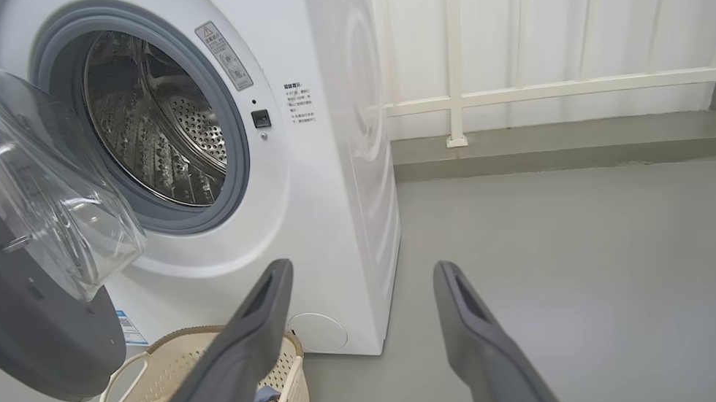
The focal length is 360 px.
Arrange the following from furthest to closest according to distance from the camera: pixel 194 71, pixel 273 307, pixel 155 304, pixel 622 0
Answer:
pixel 622 0
pixel 155 304
pixel 194 71
pixel 273 307

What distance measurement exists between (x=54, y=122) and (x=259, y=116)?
0.209 metres

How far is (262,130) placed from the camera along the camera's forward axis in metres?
0.453

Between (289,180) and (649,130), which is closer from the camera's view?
(289,180)

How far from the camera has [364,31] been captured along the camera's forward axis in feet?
1.986

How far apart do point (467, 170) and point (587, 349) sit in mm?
682

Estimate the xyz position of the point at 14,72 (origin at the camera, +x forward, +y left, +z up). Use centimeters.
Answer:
(45.6, 45.5, 17.1)

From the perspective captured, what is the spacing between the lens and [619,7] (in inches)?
38.05

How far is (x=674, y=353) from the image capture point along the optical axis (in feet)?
1.744

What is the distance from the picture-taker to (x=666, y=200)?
866mm

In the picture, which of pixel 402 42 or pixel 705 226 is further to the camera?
pixel 402 42

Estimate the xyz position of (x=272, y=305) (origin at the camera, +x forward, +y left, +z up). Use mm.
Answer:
(85, 20, -25)

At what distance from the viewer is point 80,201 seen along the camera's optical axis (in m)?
0.341

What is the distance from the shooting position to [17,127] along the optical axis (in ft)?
0.979

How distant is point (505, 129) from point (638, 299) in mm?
754

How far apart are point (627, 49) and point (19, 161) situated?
131.7 centimetres

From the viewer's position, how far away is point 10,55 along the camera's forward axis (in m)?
0.445

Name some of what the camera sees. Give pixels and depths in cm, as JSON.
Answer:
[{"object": "white railing", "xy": [541, 91], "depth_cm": 109.1}, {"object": "basket", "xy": [191, 344], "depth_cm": 60.0}, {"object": "low kerb", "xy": [579, 140], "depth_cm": 110.0}]
